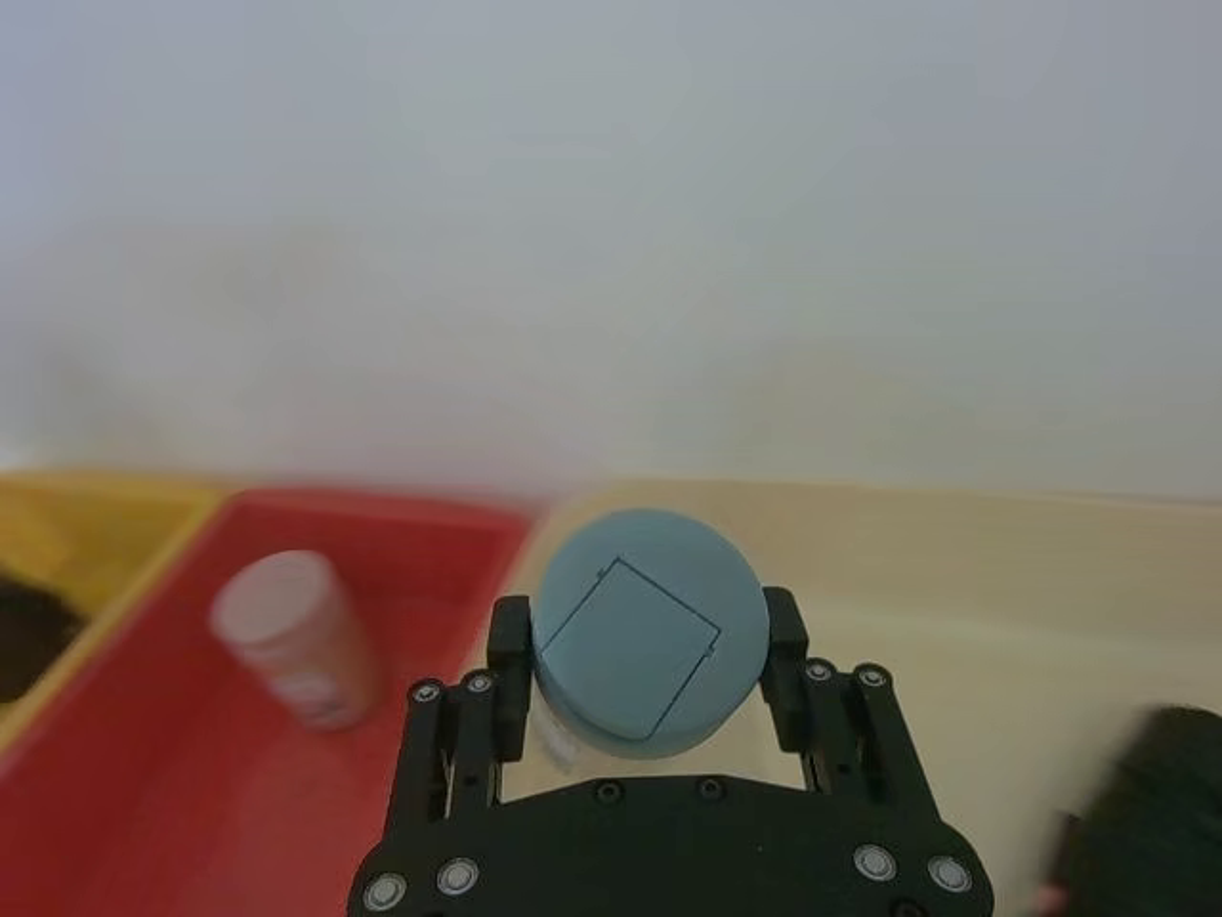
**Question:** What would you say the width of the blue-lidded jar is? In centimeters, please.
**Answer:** The real-world width of the blue-lidded jar is close to 5.0 cm.

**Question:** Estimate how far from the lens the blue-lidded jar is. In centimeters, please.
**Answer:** The blue-lidded jar appears at a camera distance of 15.2 cm.

